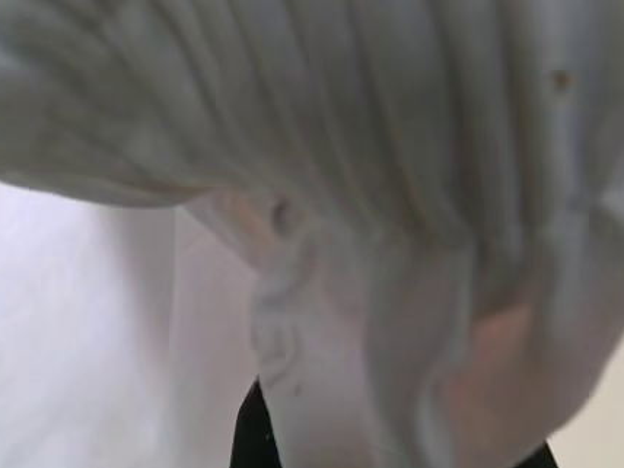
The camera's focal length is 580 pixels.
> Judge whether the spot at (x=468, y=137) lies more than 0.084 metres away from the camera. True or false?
False.
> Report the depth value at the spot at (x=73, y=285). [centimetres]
About 14.0 centimetres.
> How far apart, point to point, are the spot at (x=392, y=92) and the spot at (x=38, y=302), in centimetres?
About 10.9 centimetres.
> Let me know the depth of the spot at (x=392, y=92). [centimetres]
About 6.3 centimetres.
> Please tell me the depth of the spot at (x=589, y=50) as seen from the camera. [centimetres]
About 6.2 centimetres.
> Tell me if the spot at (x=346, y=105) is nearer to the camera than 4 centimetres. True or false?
False.
